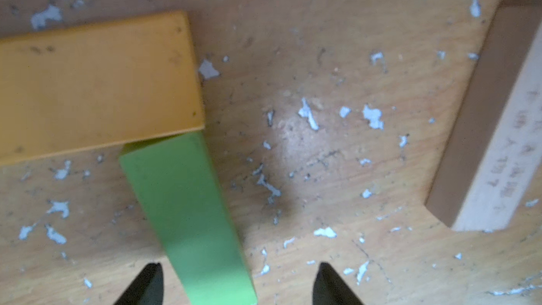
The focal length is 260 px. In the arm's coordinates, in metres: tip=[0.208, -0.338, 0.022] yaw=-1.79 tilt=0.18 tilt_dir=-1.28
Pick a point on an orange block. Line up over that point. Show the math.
Orange block: at (66, 87)
Spot straight below the gripper: (233, 275)
Gap right in the image ≈ -0.043 m
Gap up in the image ≈ 0.067 m
Image right, in the arm's axes = (cos(yaw), sin(yaw)) = (cos(-1.79), sin(-1.79)) = (-0.217, -0.976)
Image up, in the arm's axes = (-sin(yaw), cos(yaw)) = (0.976, -0.217)
Move = gap right · image right + gap up · image up = -0.043 · (-0.217, -0.976) + 0.067 · (0.976, -0.217) = (0.075, 0.027) m
Target = tip + move = (0.208, -0.338) + (0.075, 0.027) = (0.283, -0.311) m
Distance to move = √(0.075² + 0.027²) = 0.080 m
Lined up before moving (within 0.02 m)? 0.080 ≥ 0.02, so no
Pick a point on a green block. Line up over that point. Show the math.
Green block: at (190, 223)
Spot straight below the gripper: (233, 275)
Gap right in the image ≈ -0.014 m
Gap up in the image ≈ 0.025 m
Image right, in the arm's axes = (cos(yaw), sin(yaw)) = (cos(-1.79), sin(-1.79)) = (-0.217, -0.976)
Image up, in the arm's axes = (-sin(yaw), cos(yaw)) = (0.976, -0.217)
Move = gap right · image right + gap up · image up = -0.014 · (-0.217, -0.976) + 0.025 · (0.976, -0.217) = (0.027, 0.008) m
Target = tip + move = (0.208, -0.338) + (0.027, 0.008) = (0.235, -0.330) m
Distance to move = √(0.027² + 0.008²) = 0.028 m
Lined up before moving (within 0.02 m)? 0.028 ≥ 0.02, so no
